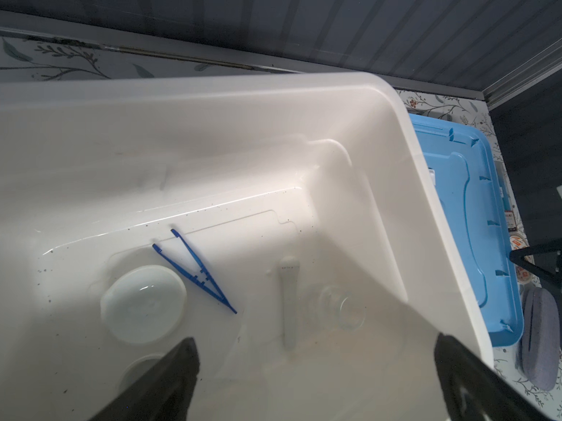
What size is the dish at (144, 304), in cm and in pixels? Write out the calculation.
Physical size ≈ 6.3 cm
Edges: (124, 275), (165, 335)
Size in pixels = √((165 − 124)² + (335 − 275)²) = 73 px
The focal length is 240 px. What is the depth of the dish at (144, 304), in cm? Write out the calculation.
Distance = focal length × physical size / size in pixels = 240 × 6.3 / 73 = 20.7 cm
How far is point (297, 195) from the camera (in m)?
0.326
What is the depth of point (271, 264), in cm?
29.5
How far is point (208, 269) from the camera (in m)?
0.266
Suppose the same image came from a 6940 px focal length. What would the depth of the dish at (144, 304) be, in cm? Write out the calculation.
Distance = focal length × physical size / size in pixels = 6940 × 6.3 / 73 = 598.9 cm
